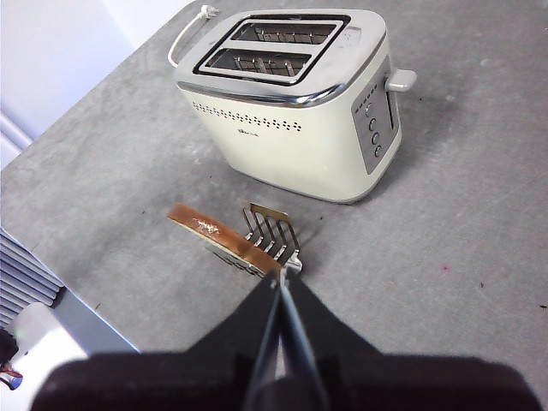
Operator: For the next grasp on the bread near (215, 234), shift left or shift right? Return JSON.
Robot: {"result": "left"}
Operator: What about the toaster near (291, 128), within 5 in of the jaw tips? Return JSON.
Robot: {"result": false}
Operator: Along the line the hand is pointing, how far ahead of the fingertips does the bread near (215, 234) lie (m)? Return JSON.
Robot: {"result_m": 0.211}
